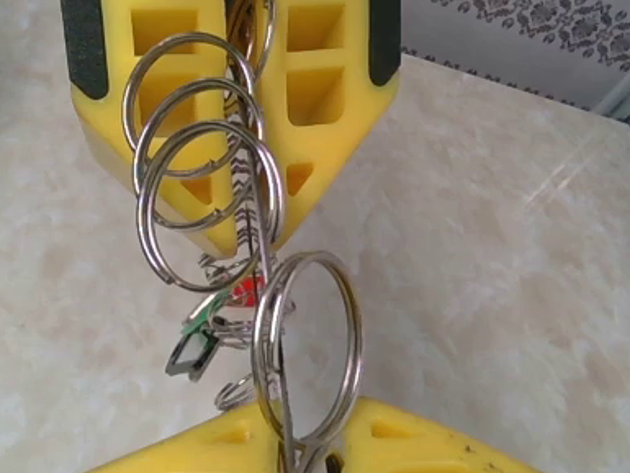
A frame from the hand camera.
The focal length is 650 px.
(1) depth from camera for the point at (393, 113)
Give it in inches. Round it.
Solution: 24 inches
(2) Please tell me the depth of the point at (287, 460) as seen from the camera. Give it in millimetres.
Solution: 76 millimetres
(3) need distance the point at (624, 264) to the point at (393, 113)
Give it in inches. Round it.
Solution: 10 inches
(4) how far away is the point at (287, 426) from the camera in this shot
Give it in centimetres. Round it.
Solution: 8 centimetres
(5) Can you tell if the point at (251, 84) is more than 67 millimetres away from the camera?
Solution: yes
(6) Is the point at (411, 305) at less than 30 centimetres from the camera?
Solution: no
